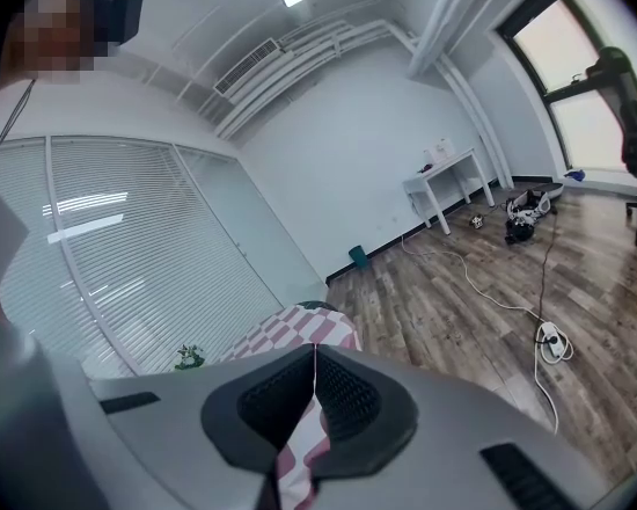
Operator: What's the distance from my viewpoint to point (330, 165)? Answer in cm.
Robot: 231 centimetres
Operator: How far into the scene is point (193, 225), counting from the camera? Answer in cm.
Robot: 113 centimetres
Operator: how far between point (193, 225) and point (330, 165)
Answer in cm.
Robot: 191 centimetres
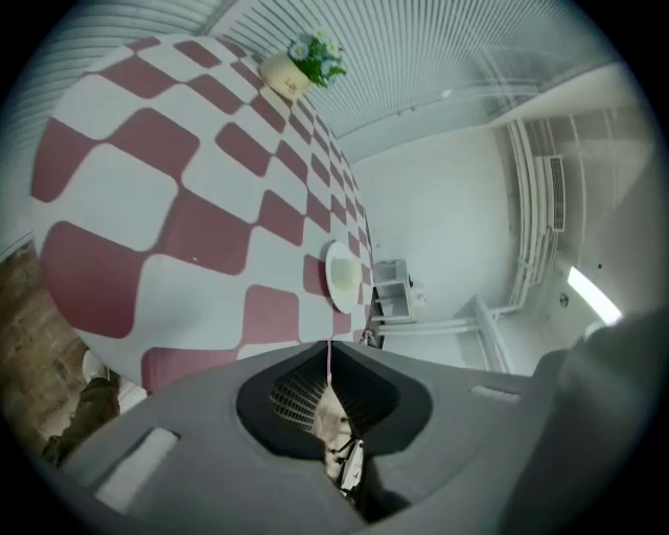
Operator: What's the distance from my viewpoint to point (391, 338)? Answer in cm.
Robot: 299 centimetres
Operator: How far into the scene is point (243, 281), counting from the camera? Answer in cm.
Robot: 15 centimetres
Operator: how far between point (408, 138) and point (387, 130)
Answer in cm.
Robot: 63 centimetres
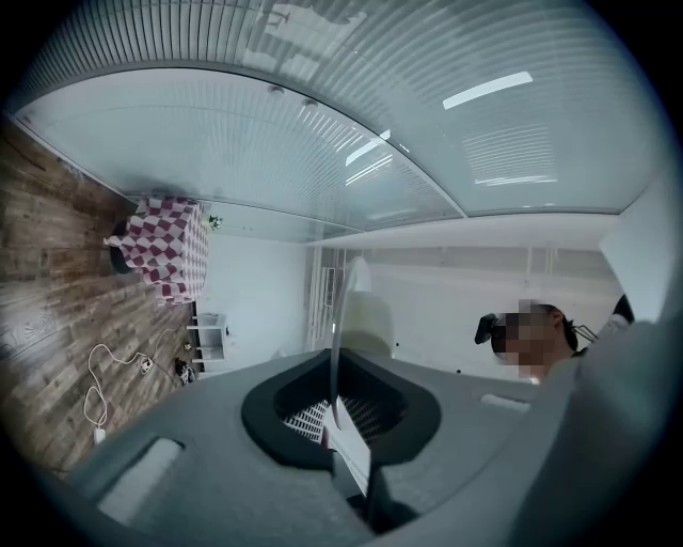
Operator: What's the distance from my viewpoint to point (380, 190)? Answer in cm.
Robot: 87 centimetres
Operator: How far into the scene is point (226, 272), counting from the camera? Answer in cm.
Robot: 306 centimetres
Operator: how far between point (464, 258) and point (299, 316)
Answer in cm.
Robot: 385 centimetres
